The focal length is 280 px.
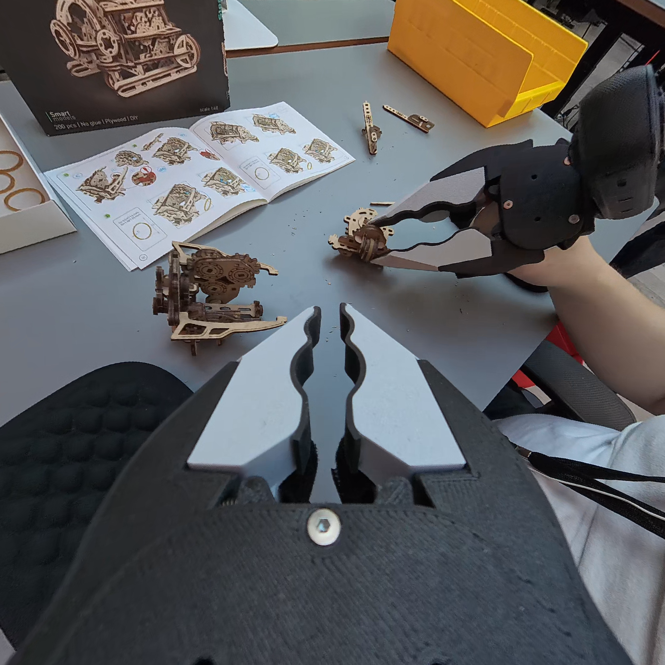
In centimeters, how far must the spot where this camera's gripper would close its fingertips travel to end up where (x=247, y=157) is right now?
27.0

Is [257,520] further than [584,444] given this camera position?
No

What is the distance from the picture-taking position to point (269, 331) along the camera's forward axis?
245 millimetres

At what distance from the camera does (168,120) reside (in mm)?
332

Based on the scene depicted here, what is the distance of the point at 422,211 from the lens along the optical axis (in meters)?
0.242

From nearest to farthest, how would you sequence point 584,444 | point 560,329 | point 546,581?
point 546,581
point 584,444
point 560,329

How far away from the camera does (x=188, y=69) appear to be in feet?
0.995

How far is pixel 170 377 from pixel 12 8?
1.008ft

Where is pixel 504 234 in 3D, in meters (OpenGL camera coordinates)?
(0.132, 0.076, -0.215)

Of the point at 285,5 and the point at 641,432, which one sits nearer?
the point at 641,432

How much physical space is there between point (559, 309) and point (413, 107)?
1.346 feet

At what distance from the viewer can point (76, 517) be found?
15.2cm

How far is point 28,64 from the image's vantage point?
0.785 ft

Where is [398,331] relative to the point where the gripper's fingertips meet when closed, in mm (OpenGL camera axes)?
(66, -14, -121)

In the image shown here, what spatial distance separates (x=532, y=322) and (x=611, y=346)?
69mm

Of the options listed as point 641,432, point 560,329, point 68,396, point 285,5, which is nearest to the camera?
point 68,396

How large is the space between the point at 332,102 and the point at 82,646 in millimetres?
555

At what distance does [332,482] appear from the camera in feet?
0.671

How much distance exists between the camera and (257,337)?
24.0 cm

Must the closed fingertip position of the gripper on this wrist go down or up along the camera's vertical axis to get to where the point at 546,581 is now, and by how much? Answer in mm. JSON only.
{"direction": "down", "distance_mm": 56}

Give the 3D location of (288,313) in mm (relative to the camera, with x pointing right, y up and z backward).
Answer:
(-40, 17, -256)

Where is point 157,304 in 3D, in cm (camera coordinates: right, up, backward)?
(-11.1, 1.7, -17.7)

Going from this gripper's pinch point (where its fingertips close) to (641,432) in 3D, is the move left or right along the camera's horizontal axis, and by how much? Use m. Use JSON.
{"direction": "right", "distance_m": 0.265}

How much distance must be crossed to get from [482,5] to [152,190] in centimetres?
75.0

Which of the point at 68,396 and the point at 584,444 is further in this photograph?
the point at 584,444

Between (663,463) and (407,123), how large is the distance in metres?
0.510

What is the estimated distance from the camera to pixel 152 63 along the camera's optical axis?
0.929 feet
